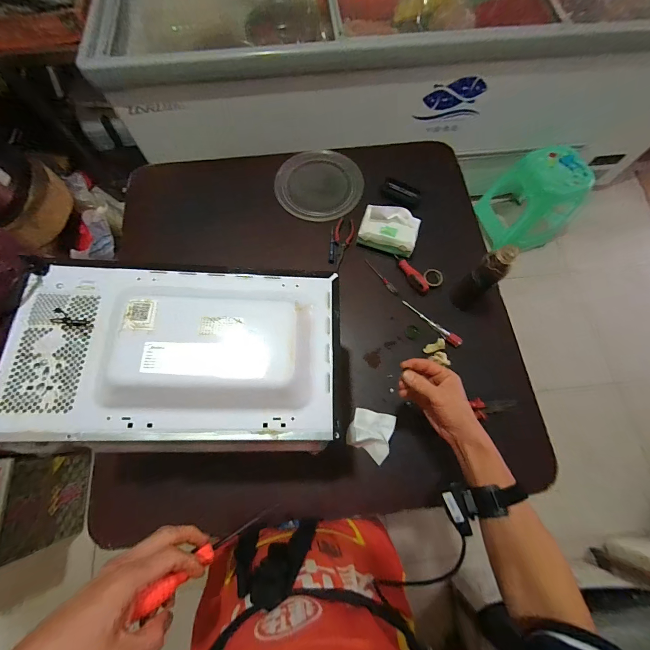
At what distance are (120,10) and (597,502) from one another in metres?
2.99

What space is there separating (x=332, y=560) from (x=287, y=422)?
0.689 feet

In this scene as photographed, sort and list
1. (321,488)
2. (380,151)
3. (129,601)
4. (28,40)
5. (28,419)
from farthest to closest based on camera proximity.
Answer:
(28,40) → (380,151) → (321,488) → (28,419) → (129,601)

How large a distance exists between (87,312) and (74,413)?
5.12 inches

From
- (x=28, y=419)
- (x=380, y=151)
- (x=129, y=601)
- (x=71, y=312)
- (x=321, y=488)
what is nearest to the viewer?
(x=129, y=601)

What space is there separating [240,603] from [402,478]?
1.213ft

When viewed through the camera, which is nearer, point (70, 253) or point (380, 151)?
point (380, 151)

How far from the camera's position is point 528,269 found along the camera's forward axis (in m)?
1.59

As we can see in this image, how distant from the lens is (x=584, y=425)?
60.33 inches

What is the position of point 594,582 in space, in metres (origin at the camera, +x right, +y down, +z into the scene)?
(0.994, 0.947, 1.116)

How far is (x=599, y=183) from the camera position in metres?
1.74

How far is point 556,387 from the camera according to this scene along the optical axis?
161.4 centimetres

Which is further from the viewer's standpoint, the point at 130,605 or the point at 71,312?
the point at 71,312

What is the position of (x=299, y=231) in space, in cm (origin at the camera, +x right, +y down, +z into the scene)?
(-7.1, -26.1, 84.2)

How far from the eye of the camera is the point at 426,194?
894 mm

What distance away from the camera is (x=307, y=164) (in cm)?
87.7

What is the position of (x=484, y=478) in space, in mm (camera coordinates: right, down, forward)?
(215, 206, 407)

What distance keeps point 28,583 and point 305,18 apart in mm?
2611

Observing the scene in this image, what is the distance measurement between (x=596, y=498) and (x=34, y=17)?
3159mm

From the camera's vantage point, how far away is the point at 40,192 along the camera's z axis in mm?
1208

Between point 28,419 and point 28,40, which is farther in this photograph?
point 28,40

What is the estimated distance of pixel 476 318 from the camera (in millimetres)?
734

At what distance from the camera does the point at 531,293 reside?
1.62m
